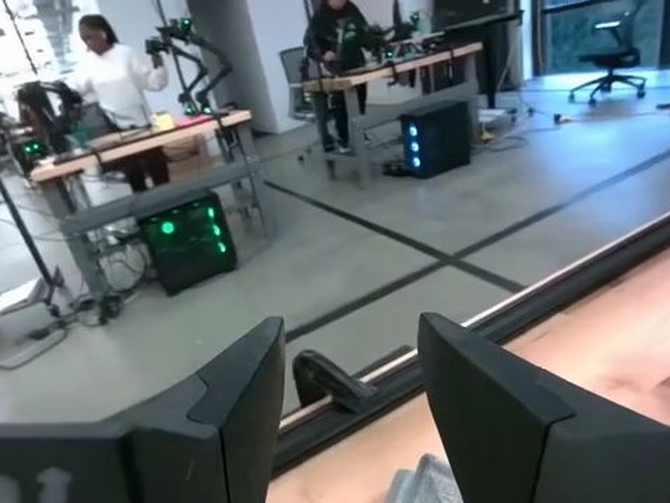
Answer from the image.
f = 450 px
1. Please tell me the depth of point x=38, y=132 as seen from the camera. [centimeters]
250.9
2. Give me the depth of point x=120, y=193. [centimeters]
282.1
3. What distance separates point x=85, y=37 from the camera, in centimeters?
271.8
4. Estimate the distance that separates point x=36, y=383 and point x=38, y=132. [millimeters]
1446
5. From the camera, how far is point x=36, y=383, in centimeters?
199.3
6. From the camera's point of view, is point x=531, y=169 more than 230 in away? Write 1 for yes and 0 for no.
0
